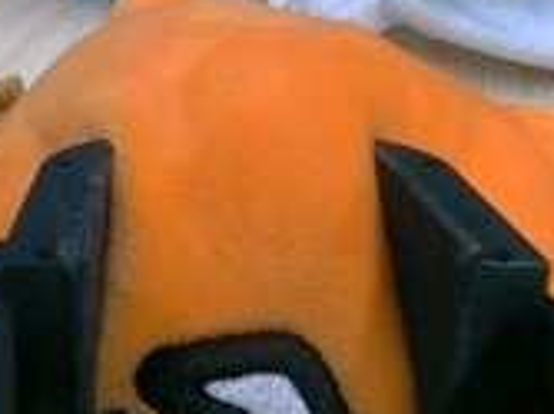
- Camera-to-pixel <316, 220> range? No need to be exact.
- 9 cm.
- Along the viewing direction, how far away is pixel <200, 74>? No need to be exact.
- 10 cm.
- Point to an orange toy, then give the depth in centimeters.
- <253, 134>, 9 cm
